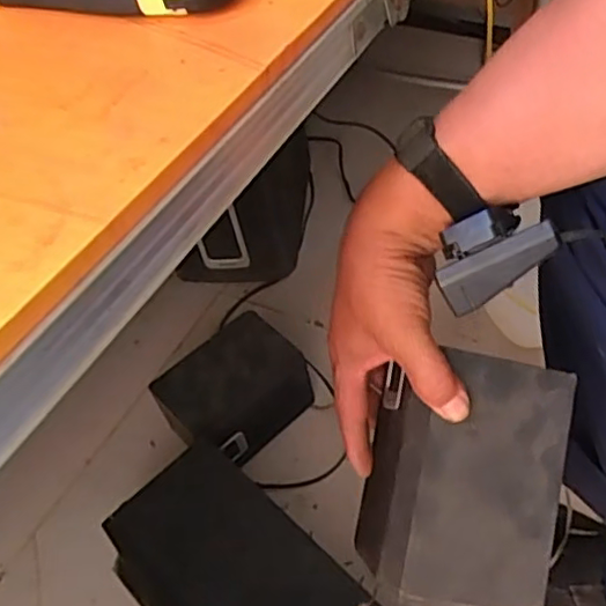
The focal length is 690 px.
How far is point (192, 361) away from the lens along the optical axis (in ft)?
2.44

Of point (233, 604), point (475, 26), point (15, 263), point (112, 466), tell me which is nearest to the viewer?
point (15, 263)

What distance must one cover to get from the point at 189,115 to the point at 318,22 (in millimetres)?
93

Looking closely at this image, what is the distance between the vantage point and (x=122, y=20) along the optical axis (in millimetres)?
342

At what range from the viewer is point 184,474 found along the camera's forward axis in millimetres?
647

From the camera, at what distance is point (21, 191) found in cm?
26.3

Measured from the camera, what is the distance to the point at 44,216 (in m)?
0.25

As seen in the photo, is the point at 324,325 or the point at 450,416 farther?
the point at 324,325

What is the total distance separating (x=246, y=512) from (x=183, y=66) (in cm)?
42.7

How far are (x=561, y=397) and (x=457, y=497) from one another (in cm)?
8.6

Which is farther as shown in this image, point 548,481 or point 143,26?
point 548,481

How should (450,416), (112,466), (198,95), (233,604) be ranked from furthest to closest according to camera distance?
1. (112,466)
2. (233,604)
3. (450,416)
4. (198,95)

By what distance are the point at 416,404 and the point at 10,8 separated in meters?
0.30

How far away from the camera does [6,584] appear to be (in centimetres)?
71.2

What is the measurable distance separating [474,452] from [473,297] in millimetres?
93

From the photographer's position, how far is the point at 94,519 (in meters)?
0.74

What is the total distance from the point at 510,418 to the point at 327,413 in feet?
1.36

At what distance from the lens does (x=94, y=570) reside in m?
0.72

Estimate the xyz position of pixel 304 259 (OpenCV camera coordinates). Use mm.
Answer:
(3, -60, 945)

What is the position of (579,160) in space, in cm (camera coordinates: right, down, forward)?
(13.9, -7.2, 33.2)

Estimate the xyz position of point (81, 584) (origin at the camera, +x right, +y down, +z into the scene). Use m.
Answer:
(-0.217, 0.278, 0.711)

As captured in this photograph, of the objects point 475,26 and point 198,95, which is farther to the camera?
point 475,26

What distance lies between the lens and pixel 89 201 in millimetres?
254
